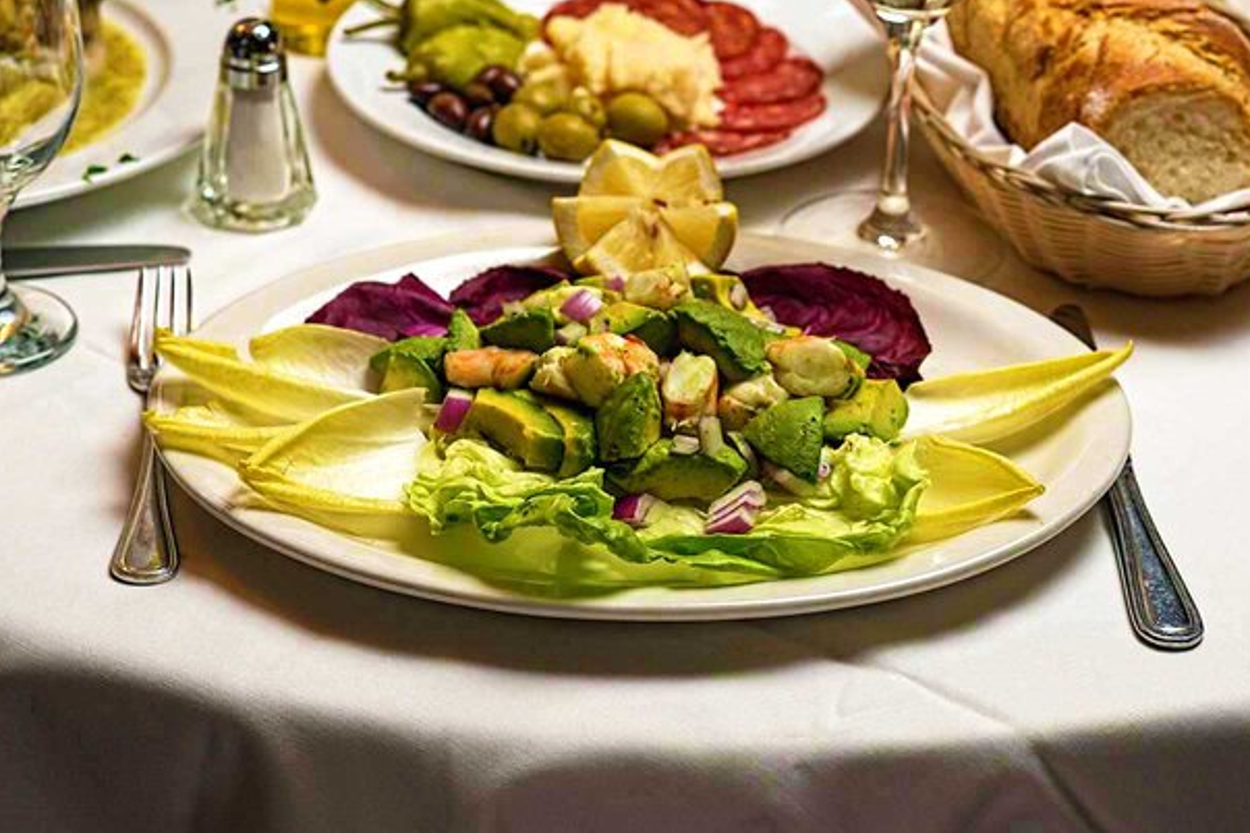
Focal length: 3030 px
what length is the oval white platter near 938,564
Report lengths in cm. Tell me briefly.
Looks like 35.1 cm.
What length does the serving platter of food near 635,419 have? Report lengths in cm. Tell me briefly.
I'd say 35.6 cm.
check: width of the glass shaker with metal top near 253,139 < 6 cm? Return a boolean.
true
